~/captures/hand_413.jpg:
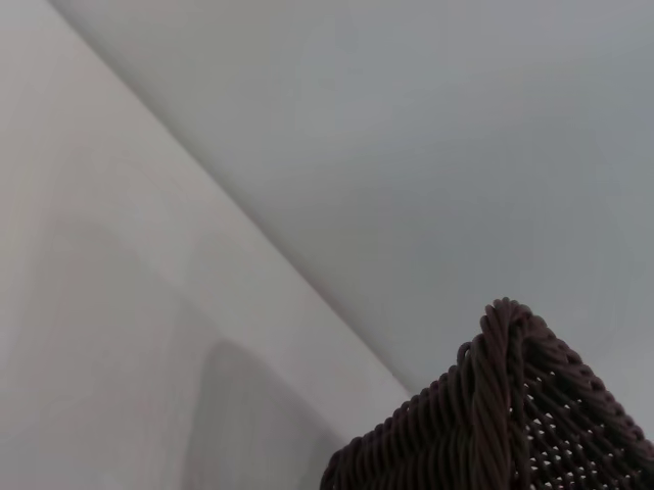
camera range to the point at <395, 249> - 0.464 metres
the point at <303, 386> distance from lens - 0.412 metres
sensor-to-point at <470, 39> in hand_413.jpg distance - 0.352 metres
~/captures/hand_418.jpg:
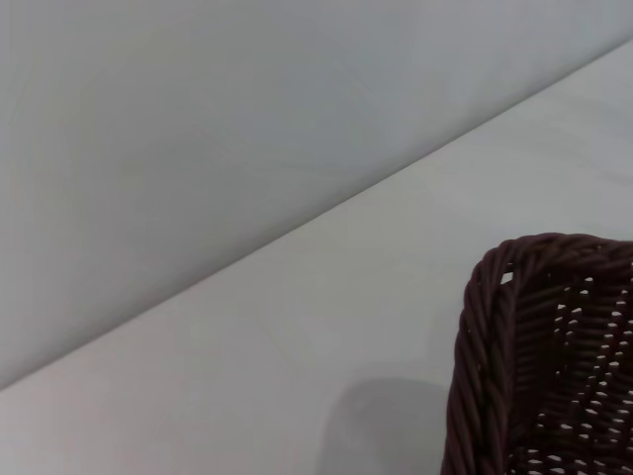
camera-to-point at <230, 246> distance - 0.406 metres
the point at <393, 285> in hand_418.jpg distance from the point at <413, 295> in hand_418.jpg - 0.015 metres
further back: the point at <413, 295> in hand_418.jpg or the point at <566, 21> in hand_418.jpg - the point at <566, 21> in hand_418.jpg
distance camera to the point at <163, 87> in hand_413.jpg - 0.384 metres
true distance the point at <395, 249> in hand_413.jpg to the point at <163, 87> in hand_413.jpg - 0.199 metres
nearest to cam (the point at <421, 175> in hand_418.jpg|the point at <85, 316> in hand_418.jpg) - the point at <85, 316> in hand_418.jpg
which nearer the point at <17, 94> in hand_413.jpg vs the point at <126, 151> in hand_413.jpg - the point at <17, 94> in hand_413.jpg
